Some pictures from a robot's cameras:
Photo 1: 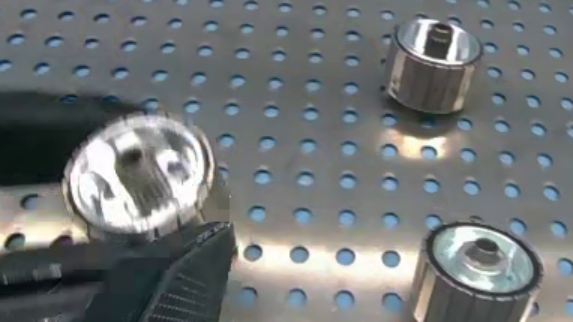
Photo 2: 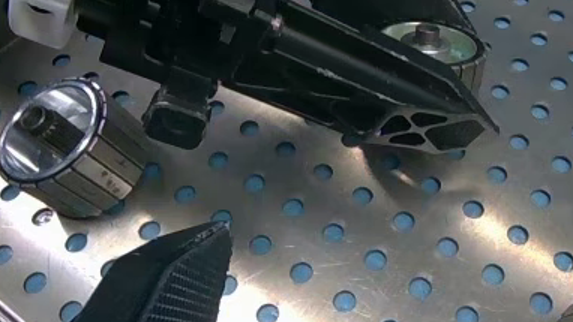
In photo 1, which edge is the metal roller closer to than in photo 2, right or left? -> right
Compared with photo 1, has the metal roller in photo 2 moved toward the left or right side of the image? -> left
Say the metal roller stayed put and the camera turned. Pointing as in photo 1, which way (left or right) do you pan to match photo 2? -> right
